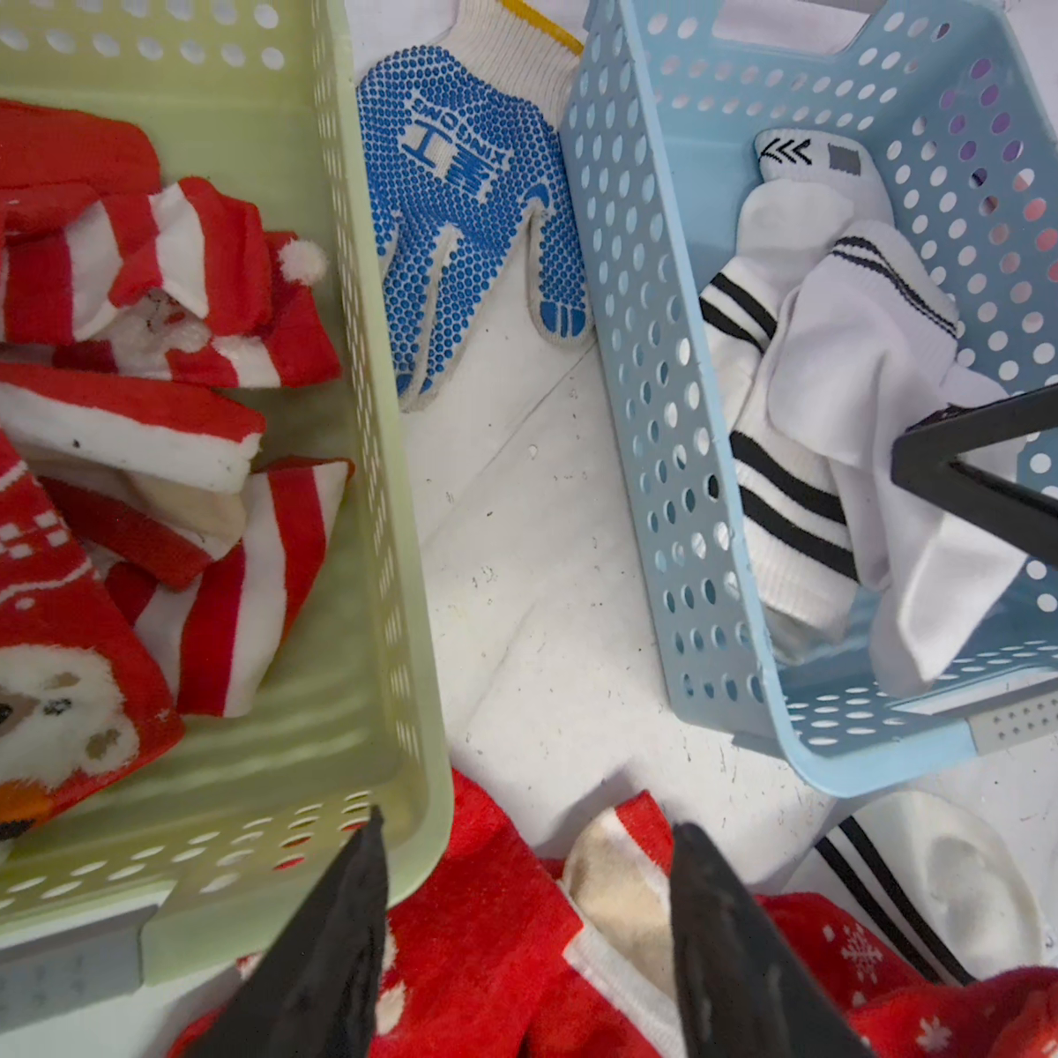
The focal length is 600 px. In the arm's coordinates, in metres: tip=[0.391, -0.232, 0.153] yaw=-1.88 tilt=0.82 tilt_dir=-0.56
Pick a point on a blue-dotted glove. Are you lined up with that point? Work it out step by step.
Blue-dotted glove: at (465, 209)
Where the gripper would land if lowered vertically: (452, 790)
Error right in the picture ≈ -0.003 m
Error up in the picture ≈ 0.229 m
Picture right, in the arm's axes = (cos(yaw), sin(yaw)) = (cos(-1.88), sin(-1.88)) = (-0.304, -0.953)
Picture up, in the arm's axes = (-sin(yaw), cos(yaw)) = (0.953, -0.304)
Move = error right × picture right + error up × picture up = -0.003 × (-0.304, -0.953) + 0.229 × (0.953, -0.304) = (0.219, -0.067) m
Target = tip + move = (0.391, -0.232) + (0.219, -0.067) = (0.610, -0.299) m
Length of the move = √(0.219² + (-0.067)²) = 0.229 m
Lined up (within 0.02 m)? 0.229 ≥ 0.02, so no
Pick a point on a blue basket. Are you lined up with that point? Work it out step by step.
Blue basket: at (650, 385)
Where the gripper would land if lowered vertically: (452, 790)
Error right in the picture ≈ 0.065 m
Error up in the picture ≈ 0.134 m
Picture right, in the arm's axes = (cos(yaw), sin(yaw)) = (cos(-1.88), sin(-1.88)) = (-0.304, -0.953)
Picture up, in the arm's axes = (-sin(yaw), cos(yaw)) = (0.953, -0.304)
Move = error right × picture right + error up × picture up = 0.065 × (-0.304, -0.953) + 0.134 × (0.953, -0.304) = (0.108, -0.103) m
Target = tip + move = (0.391, -0.232) + (0.108, -0.103) = (0.499, -0.335) m
Length of the move = √(0.108² + (-0.103)²) = 0.149 m
Lined up (within 0.02 m)? 0.149 ≥ 0.02, so no
